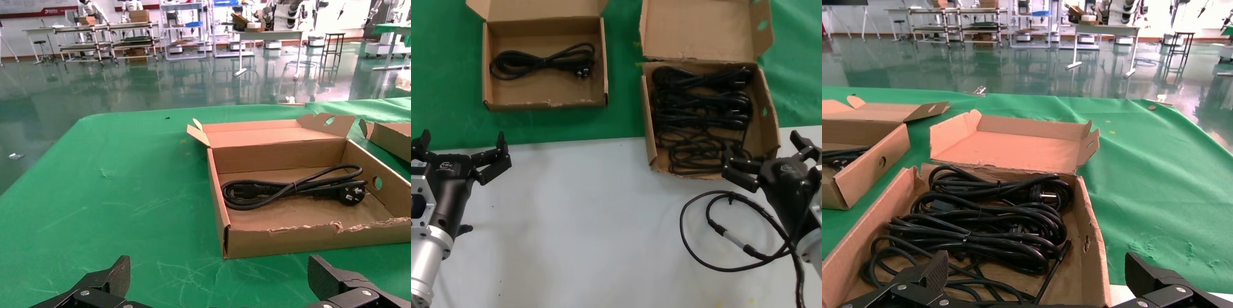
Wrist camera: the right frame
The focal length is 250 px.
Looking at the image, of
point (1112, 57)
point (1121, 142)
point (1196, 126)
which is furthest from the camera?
point (1112, 57)

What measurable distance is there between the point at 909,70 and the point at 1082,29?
2.356 metres

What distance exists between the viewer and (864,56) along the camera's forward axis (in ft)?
13.340

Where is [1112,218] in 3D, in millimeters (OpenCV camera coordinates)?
(110, 84, 332)

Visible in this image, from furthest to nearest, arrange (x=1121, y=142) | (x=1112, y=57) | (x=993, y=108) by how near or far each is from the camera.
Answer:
(x=1112, y=57), (x=993, y=108), (x=1121, y=142)

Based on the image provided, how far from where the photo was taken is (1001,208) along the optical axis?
0.292 m

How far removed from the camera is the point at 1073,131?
0.492 metres

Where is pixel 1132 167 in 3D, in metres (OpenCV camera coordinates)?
(0.176, 0.020, 0.425)

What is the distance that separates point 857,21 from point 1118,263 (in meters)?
6.441

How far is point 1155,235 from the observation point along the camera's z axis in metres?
0.309

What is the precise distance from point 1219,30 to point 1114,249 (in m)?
5.299

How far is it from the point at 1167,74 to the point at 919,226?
3565 millimetres

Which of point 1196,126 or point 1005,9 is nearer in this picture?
point 1196,126

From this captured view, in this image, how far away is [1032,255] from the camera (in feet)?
0.821

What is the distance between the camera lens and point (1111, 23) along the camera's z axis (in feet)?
8.549

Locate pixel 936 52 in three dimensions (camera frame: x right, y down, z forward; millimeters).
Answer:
(-1586, -1749, 4270)

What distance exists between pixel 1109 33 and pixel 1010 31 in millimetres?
2355

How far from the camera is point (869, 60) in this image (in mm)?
3892

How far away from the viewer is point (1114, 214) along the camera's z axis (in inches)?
13.33

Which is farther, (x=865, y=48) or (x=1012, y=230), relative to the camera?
(x=865, y=48)

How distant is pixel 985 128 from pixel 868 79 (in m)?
3.342

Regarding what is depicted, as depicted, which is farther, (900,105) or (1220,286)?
(900,105)

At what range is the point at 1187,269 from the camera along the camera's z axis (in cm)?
27.0
